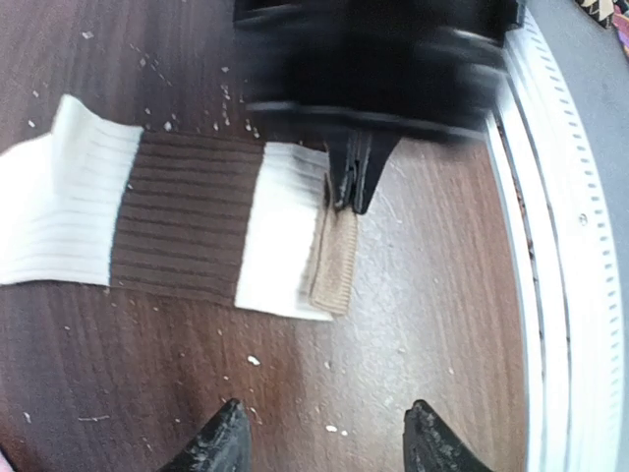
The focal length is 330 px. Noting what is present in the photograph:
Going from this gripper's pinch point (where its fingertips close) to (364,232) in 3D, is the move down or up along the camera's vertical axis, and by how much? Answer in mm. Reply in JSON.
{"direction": "up", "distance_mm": 59}

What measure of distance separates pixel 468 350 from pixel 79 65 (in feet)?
0.921

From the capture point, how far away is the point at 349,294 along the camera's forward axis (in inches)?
6.05

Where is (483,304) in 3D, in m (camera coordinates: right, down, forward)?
(0.090, 0.033, 0.170)

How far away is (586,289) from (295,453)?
0.222 metres

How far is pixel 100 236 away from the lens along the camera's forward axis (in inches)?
5.21

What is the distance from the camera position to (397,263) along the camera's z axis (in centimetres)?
16.2

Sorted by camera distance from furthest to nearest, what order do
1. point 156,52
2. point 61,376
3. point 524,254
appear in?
1. point 524,254
2. point 156,52
3. point 61,376

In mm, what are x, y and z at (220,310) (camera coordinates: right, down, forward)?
(-46, 29, 141)

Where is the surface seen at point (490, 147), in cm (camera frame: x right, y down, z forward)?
(10.8, -6.3, 18.9)

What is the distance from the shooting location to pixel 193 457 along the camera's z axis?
6.0 centimetres

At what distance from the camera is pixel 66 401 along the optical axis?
0.116 m

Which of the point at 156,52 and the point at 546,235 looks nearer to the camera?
the point at 156,52

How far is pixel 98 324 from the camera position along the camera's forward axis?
0.416 ft

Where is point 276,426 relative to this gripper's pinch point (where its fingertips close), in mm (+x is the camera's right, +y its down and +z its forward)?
(-23, 31, 45)

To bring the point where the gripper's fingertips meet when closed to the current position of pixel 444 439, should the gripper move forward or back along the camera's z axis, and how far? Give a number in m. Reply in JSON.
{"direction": "back", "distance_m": 0.025}

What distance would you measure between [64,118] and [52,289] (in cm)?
9.0

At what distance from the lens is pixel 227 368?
0.138 m

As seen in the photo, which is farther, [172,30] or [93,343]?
[172,30]

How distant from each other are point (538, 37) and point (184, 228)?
33.7cm

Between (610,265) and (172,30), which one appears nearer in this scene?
(172,30)

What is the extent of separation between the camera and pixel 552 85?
0.215m

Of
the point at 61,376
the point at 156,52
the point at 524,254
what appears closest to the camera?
the point at 61,376

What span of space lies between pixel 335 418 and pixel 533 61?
30.5 cm

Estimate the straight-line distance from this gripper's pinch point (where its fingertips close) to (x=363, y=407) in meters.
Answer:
0.063

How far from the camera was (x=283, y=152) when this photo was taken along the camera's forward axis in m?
0.158
